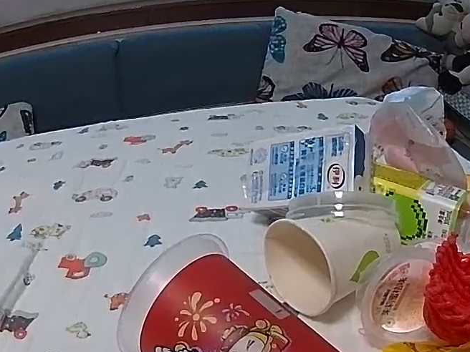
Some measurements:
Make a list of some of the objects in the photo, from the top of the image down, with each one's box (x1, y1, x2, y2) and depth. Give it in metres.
- butterfly print pillow: [257, 8, 441, 101]; 1.277 m
- clear round plastic container: [286, 190, 397, 227]; 0.314 m
- white paper cup: [264, 215, 401, 316]; 0.326 m
- clear round plastic container: [356, 245, 437, 348]; 0.270 m

